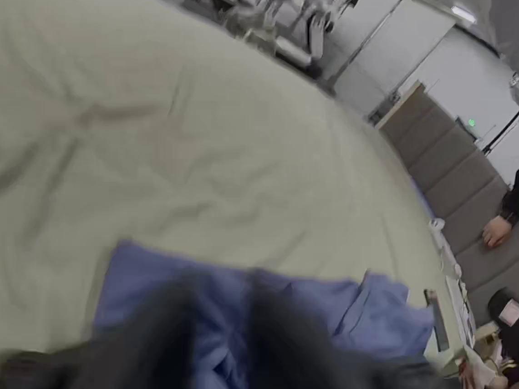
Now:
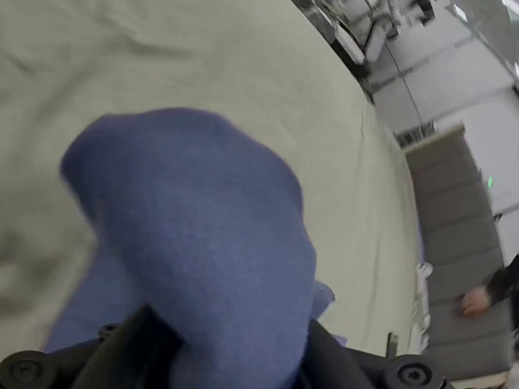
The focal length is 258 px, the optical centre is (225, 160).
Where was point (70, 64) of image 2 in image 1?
[59, 142]
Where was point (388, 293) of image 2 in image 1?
[409, 256]
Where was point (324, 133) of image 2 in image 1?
[294, 138]
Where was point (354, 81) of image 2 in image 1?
[308, 83]
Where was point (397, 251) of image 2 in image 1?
[403, 216]
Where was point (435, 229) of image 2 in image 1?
[432, 184]
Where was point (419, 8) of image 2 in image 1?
out of view
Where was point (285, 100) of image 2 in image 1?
[249, 120]
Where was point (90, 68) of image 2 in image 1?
[76, 142]
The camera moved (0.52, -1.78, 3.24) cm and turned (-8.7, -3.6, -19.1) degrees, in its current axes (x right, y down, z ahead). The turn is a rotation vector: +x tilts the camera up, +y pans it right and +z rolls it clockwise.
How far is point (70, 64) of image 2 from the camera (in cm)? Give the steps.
Match in image 1: (59, 142)
Lens distortion: too large to triangulate
Estimated depth ≈ 19.8 cm
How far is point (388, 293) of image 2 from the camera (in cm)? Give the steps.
Match in image 1: (409, 256)
Lens distortion: too large to triangulate
Estimated depth ≈ 47.0 cm
